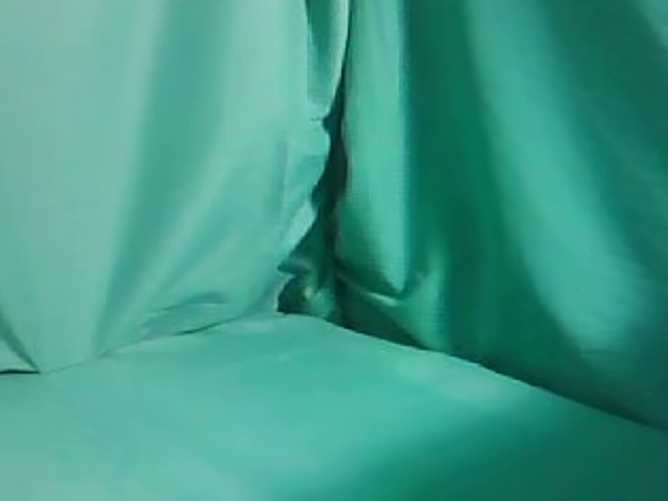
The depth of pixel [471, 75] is 945 millimeters.
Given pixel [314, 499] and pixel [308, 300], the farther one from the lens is pixel [308, 300].
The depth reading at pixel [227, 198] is 1031 millimeters.
